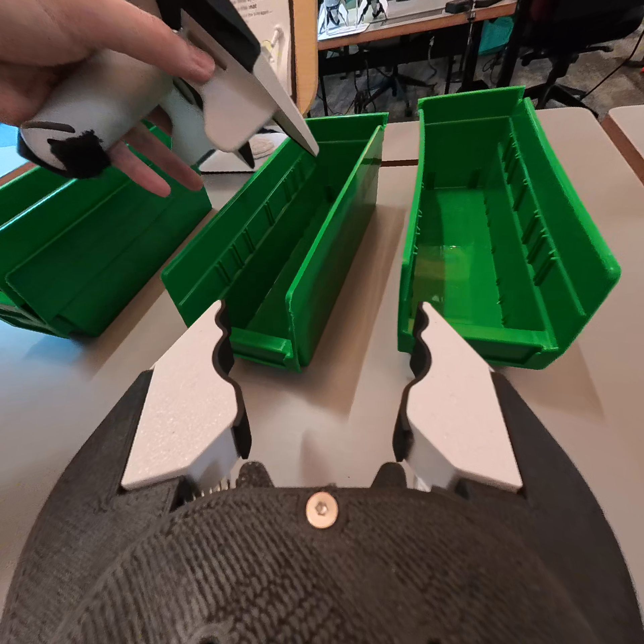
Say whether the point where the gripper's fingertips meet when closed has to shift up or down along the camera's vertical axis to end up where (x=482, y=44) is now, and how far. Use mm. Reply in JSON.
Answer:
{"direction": "up", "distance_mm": 2647}

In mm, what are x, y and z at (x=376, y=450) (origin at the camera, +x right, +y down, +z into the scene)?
(39, 93, 196)

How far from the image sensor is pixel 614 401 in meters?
0.19

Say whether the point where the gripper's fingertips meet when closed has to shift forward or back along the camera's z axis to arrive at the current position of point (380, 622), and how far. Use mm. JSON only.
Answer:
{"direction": "back", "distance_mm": 115}

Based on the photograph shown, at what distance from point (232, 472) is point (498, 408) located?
19.0cm

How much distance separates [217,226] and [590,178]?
17.60 inches

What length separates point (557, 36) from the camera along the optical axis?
1.40 m

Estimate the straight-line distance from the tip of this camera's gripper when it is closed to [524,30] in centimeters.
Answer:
204.2

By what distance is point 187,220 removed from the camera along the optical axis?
1.321ft

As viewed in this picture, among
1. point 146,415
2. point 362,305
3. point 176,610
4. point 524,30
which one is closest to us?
point 176,610

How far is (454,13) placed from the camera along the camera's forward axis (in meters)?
1.09

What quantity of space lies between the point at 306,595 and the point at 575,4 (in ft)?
6.28

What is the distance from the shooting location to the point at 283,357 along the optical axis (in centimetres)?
20.2

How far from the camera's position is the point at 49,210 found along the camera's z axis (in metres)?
0.24

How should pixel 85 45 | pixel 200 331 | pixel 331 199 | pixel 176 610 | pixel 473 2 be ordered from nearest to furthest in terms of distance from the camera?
pixel 176 610 → pixel 200 331 → pixel 85 45 → pixel 331 199 → pixel 473 2

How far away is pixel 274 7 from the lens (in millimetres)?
338

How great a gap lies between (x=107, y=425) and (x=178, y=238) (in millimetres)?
390

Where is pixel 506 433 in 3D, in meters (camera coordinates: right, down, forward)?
(0.046, 0.028, 0.067)

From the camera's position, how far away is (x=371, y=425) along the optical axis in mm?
207

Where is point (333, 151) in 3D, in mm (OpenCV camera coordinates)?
(15, -219, 347)

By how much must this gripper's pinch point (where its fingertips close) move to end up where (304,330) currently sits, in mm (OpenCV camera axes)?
(-13, 21, 48)

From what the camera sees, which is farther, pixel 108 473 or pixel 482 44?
pixel 482 44

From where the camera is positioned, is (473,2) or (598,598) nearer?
(598,598)

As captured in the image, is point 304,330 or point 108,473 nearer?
point 108,473

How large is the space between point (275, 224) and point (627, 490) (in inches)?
13.44

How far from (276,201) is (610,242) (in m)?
0.35

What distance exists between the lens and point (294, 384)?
237 mm
